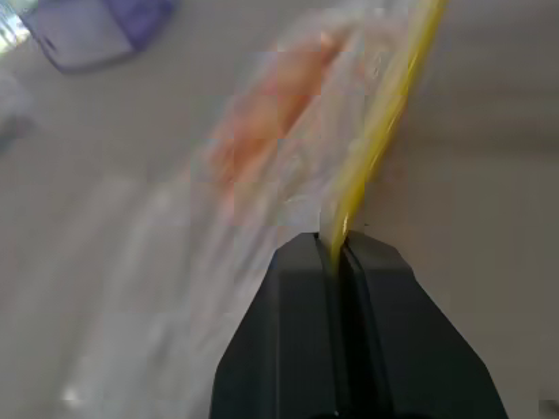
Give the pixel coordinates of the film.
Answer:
(271, 108)

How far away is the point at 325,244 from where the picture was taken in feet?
0.291

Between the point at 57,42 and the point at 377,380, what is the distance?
0.485 m

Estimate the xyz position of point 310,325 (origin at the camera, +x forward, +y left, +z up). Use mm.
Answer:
(69, -4, -15)

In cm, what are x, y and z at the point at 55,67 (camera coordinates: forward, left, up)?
(51.6, 21.7, 13.7)

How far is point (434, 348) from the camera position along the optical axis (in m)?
0.066

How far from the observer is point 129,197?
0.940 ft

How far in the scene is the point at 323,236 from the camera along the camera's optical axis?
0.300 ft

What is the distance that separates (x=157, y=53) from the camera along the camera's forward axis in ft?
1.445

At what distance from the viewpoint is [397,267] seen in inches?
3.10

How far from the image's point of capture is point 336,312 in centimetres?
7.3

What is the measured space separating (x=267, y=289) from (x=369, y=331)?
1.6cm

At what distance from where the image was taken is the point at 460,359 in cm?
6.5

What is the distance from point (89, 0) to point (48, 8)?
4.3cm
